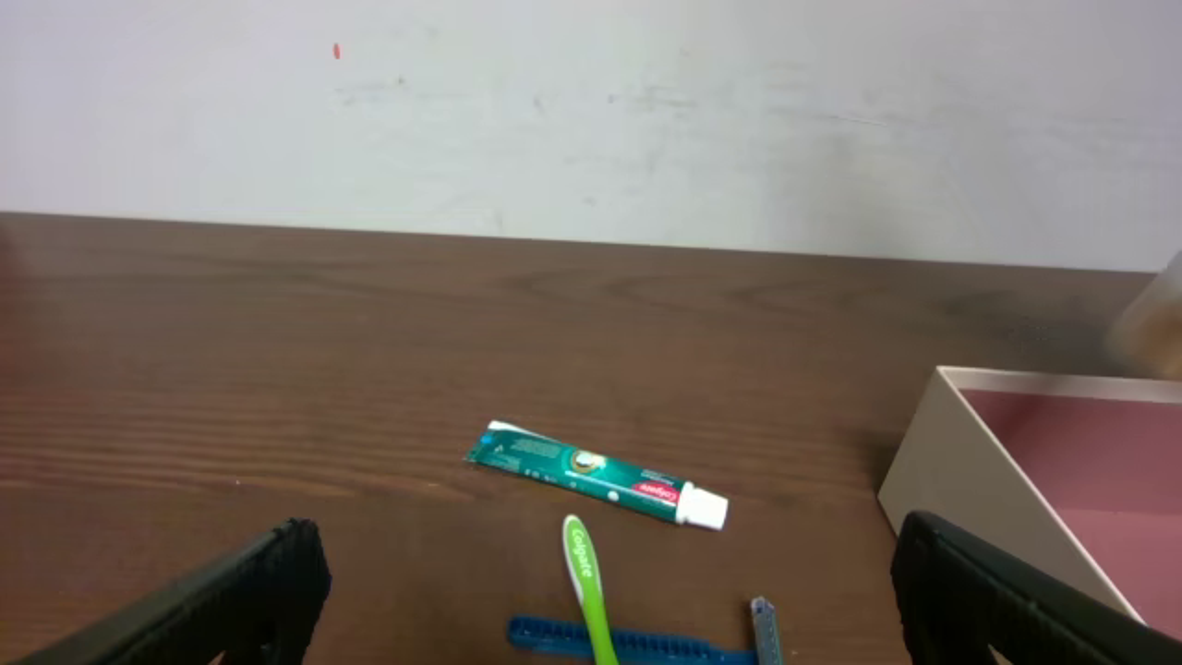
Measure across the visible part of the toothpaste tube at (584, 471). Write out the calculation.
Actual span ~ 14.0 cm
Edge pixels: (481, 440), (725, 513)
Span in pixels = sqrt((725 - 481)**2 + (513 - 440)**2) = 255 px
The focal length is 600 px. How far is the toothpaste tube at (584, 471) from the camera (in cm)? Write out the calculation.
Distance from the camera = focal length * actual span / span in pixels = 600 * 14.0 / 255 = 32.9 cm
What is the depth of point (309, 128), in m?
0.55
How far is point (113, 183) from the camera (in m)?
0.57
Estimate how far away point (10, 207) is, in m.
0.58
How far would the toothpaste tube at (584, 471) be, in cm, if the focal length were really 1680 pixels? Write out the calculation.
Distance from the camera = focal length * actual span / span in pixels = 1680 * 14.0 / 255 = 92.2 cm
